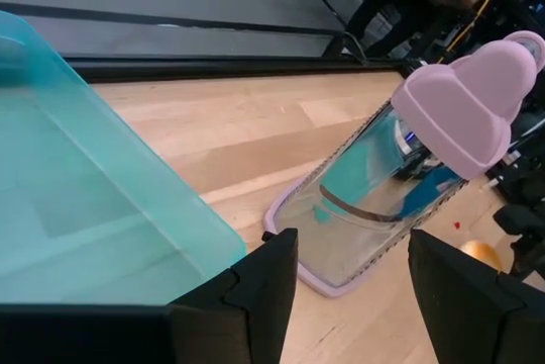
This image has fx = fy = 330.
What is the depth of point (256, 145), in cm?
37.8
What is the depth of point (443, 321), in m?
0.081
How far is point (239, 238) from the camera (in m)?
0.227
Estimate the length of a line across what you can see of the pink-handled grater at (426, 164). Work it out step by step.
True span: about 7.9 cm
Edges: (379, 110), (452, 194)
Span in pixels = sqrt((452 - 379)^2 + (194 - 110)^2) = 111 px
